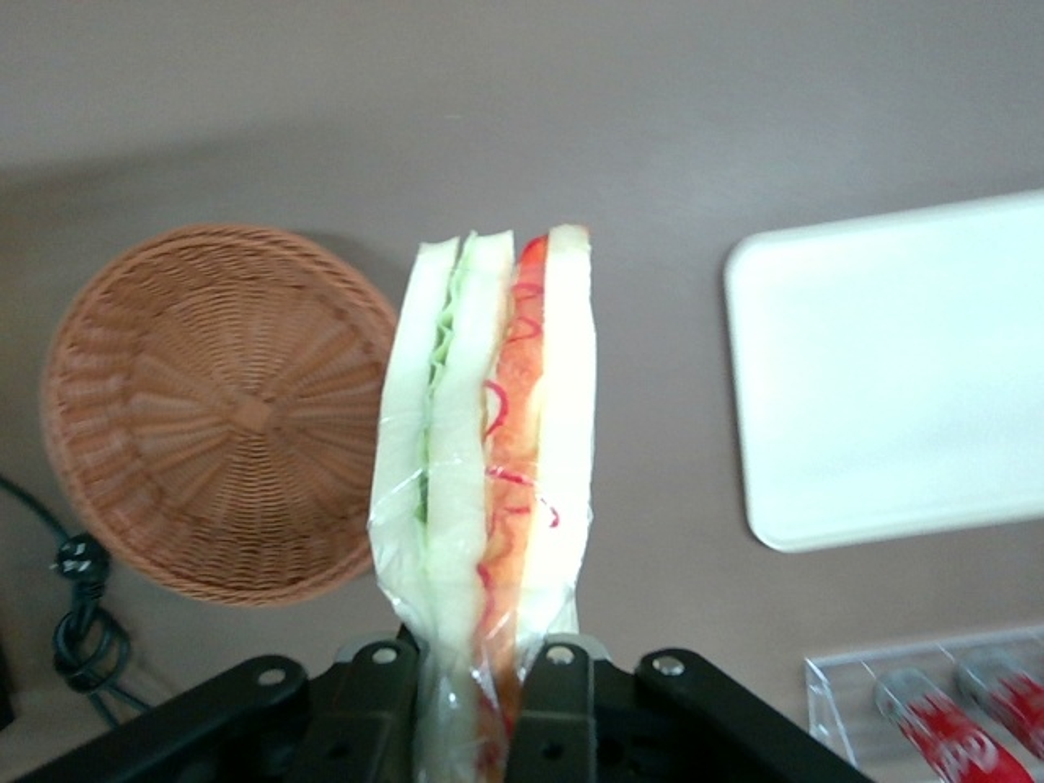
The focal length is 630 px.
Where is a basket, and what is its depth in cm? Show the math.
Position in the image: (219, 359)
Endpoints: (195, 597), (231, 225)
Apparent size = √((231 - 195)² + (597 - 225)²) = 374 px
Actual size ≈ 28.8 cm
Depth = focal length × actual size / apparent size = 630 × 28.8 / 374 = 48.5 cm
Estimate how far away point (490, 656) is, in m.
0.12
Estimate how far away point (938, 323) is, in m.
0.52
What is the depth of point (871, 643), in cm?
56.4
